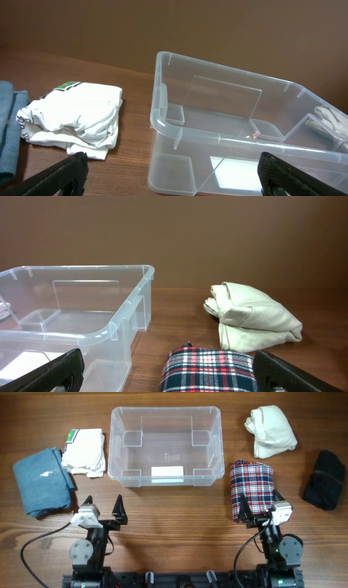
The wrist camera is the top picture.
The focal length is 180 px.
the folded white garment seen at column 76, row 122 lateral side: left
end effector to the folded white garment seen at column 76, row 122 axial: 158 millimetres
